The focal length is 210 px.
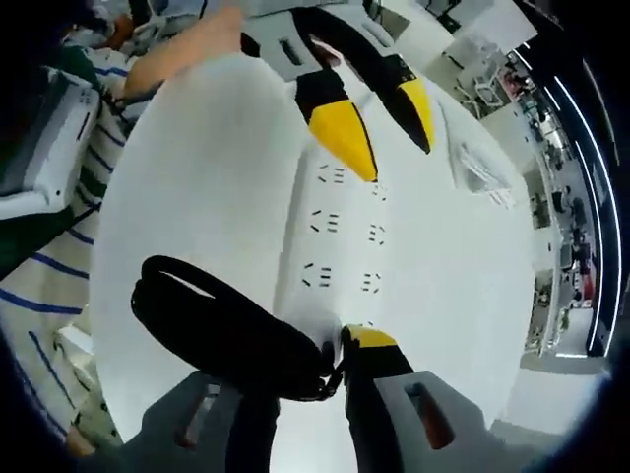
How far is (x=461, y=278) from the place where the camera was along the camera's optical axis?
26.0cm

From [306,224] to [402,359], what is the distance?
130 mm

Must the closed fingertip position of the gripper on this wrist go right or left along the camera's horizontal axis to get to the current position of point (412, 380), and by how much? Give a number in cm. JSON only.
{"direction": "right", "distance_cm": 2.3}

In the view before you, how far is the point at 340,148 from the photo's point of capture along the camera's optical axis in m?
0.11

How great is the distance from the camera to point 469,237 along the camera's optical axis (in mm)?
278

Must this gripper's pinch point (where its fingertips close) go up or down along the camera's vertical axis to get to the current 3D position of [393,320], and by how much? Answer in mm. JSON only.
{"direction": "down", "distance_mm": 42}

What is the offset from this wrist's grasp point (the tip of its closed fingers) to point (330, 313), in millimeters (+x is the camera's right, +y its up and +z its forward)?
(3, -11, 40)

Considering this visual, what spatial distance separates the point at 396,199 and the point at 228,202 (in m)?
0.19

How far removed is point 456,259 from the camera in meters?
0.26

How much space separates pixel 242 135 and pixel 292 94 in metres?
0.09

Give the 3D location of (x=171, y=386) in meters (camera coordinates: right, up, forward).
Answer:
(-0.146, -0.156, 0.134)

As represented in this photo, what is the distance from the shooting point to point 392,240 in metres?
0.23

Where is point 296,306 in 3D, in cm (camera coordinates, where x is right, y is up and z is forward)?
(-1.3, -5.8, 16.3)

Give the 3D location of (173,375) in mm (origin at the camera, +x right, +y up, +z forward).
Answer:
(-139, -140, 138)

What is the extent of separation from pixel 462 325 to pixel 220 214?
376 millimetres

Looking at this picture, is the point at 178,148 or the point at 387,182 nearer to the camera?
the point at 178,148

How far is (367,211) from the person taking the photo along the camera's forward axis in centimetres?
19.2

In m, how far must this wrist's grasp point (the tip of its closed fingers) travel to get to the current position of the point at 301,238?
0.07

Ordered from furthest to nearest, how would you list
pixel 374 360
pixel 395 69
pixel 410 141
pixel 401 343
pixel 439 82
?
pixel 439 82 → pixel 410 141 → pixel 401 343 → pixel 395 69 → pixel 374 360

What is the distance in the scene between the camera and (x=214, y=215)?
17.3 cm

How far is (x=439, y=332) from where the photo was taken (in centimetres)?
23.5

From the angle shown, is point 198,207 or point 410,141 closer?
point 198,207

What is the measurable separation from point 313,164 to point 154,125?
0.19 metres

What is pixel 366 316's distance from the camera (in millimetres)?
182

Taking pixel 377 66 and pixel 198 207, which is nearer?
pixel 377 66

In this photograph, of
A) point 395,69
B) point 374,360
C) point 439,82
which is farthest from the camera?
point 439,82

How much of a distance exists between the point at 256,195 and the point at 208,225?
0.05 metres
